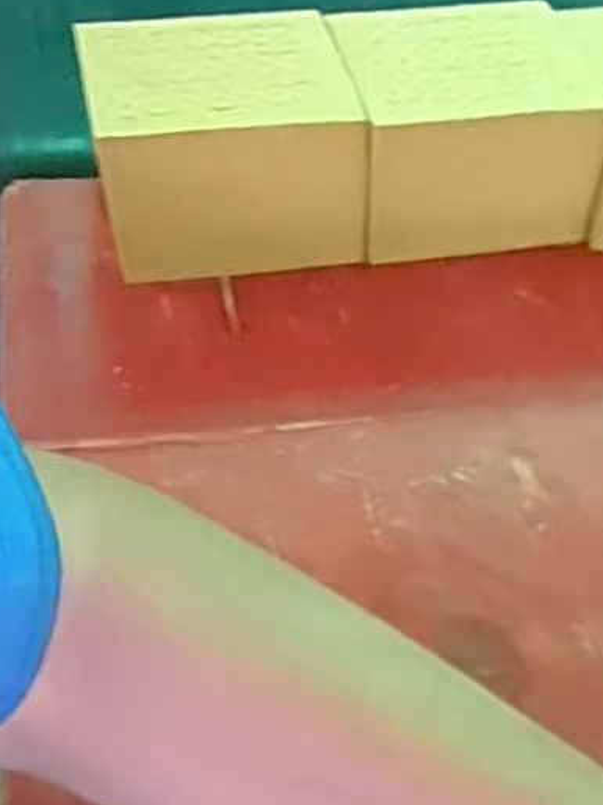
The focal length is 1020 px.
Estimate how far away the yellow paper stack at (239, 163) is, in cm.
66.4
